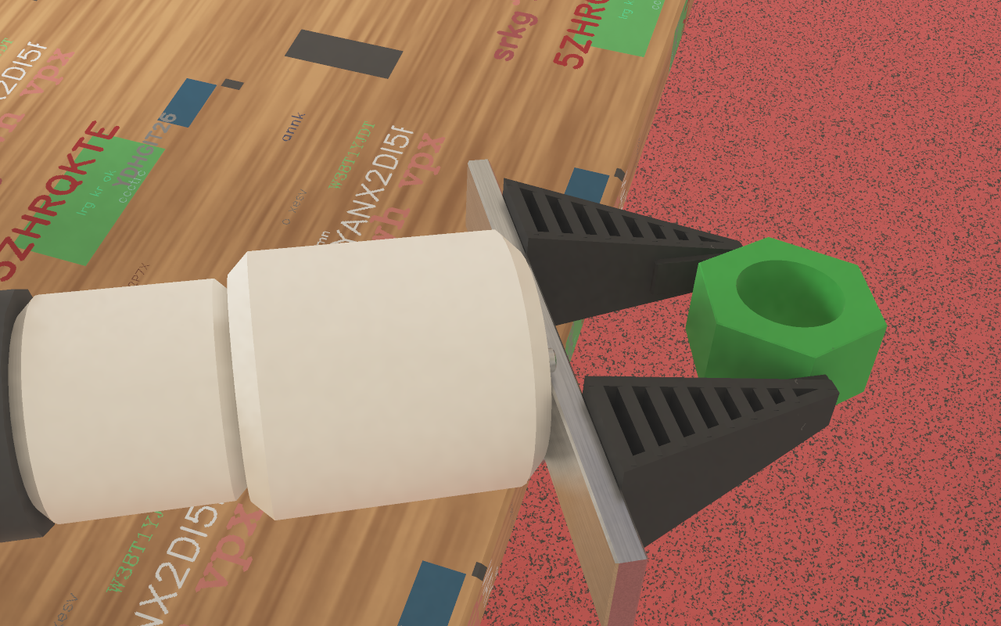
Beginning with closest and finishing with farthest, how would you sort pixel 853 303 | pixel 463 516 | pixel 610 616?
pixel 610 616 → pixel 853 303 → pixel 463 516

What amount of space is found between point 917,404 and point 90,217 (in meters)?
0.90

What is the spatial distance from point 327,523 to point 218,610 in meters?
0.04

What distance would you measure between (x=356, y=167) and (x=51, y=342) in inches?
9.48

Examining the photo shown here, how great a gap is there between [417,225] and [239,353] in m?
0.22

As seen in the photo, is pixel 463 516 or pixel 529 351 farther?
pixel 463 516

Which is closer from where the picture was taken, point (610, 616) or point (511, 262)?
point (610, 616)

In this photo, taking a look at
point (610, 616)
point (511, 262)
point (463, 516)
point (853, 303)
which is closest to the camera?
point (610, 616)

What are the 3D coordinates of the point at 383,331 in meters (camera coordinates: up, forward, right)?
(-0.004, 0.208, -0.023)

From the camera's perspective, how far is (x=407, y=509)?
1.146ft

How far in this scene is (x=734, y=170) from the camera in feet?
4.20

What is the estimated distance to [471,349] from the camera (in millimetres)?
211

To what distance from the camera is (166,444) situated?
0.20m

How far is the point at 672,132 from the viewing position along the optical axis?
1.32 metres

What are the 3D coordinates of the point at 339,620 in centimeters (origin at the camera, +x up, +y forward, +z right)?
(-9.3, 32.9, -4.9)

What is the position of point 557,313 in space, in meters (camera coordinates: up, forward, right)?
(0.000, 0.268, 0.014)

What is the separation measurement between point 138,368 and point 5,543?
179mm

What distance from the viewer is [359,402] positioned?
0.677 ft

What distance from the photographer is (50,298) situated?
215mm

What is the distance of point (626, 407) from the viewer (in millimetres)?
211

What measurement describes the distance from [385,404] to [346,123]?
26.3 cm

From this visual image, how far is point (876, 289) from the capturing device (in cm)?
117.9
